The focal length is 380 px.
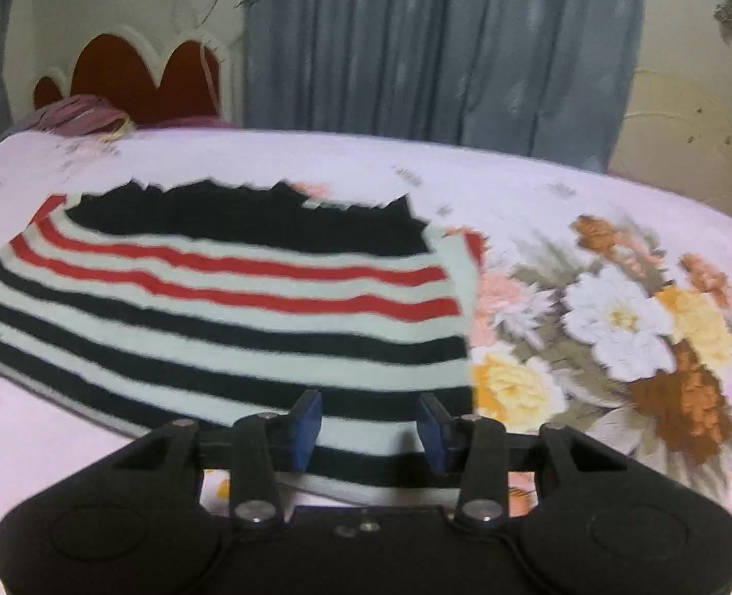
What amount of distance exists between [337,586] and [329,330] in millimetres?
202

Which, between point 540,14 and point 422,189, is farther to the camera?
point 540,14

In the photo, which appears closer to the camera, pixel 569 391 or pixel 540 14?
pixel 569 391

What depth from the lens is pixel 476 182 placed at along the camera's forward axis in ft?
1.537

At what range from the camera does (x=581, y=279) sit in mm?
326

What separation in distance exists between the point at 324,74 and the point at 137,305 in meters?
1.438

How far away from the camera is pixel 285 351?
22.7cm

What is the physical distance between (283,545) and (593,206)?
554 millimetres

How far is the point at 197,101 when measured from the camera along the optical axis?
1462 millimetres

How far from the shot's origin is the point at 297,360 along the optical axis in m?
0.222

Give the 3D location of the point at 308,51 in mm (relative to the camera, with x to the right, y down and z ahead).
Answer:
(-232, -986, 1307)

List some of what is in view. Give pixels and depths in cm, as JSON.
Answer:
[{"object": "grey-blue pleated curtain", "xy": [432, 51], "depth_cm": 127.2}, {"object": "large printed bouquet", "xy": [637, 331], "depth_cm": 27.4}]

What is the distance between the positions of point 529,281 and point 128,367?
31.8cm

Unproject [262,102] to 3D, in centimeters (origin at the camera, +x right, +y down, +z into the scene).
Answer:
(-43.9, -82.7, 144.1)

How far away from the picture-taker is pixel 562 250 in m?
0.362

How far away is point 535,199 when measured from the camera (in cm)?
45.0

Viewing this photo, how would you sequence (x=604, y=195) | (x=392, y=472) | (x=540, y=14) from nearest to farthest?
(x=392, y=472), (x=604, y=195), (x=540, y=14)

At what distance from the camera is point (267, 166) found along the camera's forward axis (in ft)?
1.500
